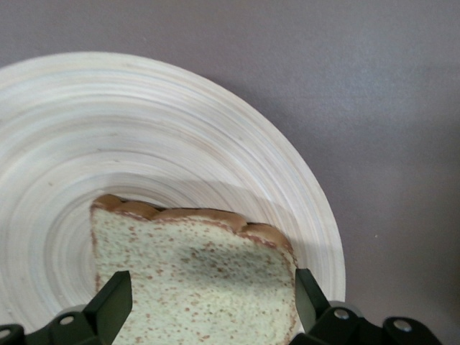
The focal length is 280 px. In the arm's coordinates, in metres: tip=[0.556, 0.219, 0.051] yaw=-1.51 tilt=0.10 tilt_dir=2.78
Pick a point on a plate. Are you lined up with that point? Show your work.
Plate: pixel (96, 123)
Going straight down, the gripper lands at: (215, 260)
Error right in the picture ≈ -0.074 m
Error up in the picture ≈ 0.088 m
Picture right, in the arm's axes = (cos(yaw), sin(yaw)) = (cos(-1.51), sin(-1.51)) = (0.061, -0.998)
Picture up, in the arm's axes = (-sin(yaw), cos(yaw)) = (0.998, 0.061)
Move = error right × picture right + error up × picture up = -0.074 × (0.061, -0.998) + 0.088 × (0.998, 0.061) = (0.083, 0.079) m
New position = tip + move = (0.556, 0.219) + (0.083, 0.079) = (0.639, 0.298) m
Distance to move = √(0.083² + 0.079²) = 0.115 m
Lined up (within 0.02 m)? 0.115 ≥ 0.02, so no
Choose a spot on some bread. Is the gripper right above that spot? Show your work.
Bread: pixel (213, 276)
Going straight down, the gripper lands at: (215, 260)
Error right in the picture ≈ -0.003 m
Error up in the picture ≈ -0.012 m
Picture right, in the arm's axes = (cos(yaw), sin(yaw)) = (cos(-1.51), sin(-1.51)) = (0.061, -0.998)
Picture up, in the arm's axes = (-sin(yaw), cos(yaw)) = (0.998, 0.061)
Move = error right × picture right + error up × picture up = -0.003 × (0.061, -0.998) + (-0.012) × (0.998, 0.061) = (-0.012, 0.002) m
New position = tip + move = (0.556, 0.219) + (-0.012, 0.002) = (0.544, 0.221) m
Distance to move = √((-0.012)² + 0.002²) = 0.012 m
Lined up (within 0.02 m)? 0.012 < 0.02, so yes
